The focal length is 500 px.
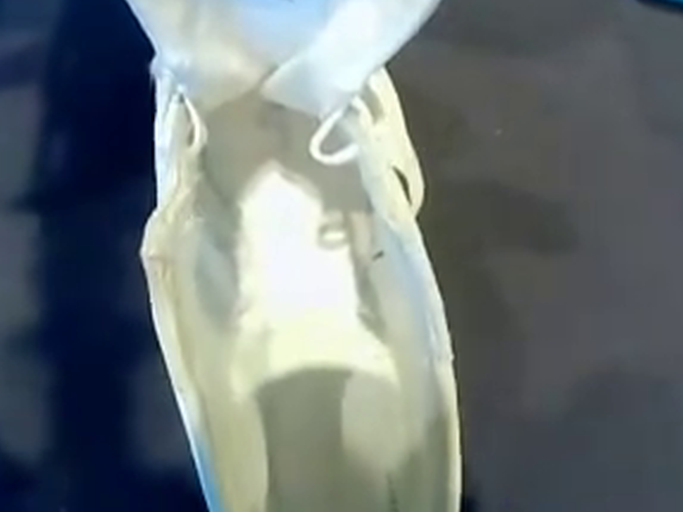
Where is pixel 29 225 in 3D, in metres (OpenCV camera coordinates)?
(-0.163, -0.024, 0.228)

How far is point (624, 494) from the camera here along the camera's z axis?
7.83 inches

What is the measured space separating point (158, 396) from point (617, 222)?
9.58 inches

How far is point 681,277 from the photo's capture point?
0.755 feet

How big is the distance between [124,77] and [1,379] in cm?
17.4

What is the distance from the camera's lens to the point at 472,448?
204 mm

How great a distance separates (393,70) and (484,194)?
0.082 metres

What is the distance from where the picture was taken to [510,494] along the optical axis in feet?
0.652

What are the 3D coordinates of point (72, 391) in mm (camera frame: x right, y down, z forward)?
(-128, 59, 206)

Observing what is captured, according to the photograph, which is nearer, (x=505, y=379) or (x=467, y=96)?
(x=505, y=379)

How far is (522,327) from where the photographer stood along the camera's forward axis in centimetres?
22.0

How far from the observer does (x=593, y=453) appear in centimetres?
20.4

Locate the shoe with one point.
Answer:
(305, 363)

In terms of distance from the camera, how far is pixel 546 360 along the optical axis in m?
0.216

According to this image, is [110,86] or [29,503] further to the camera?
[110,86]

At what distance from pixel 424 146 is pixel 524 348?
10.8cm

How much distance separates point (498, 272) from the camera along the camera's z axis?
22.6 centimetres
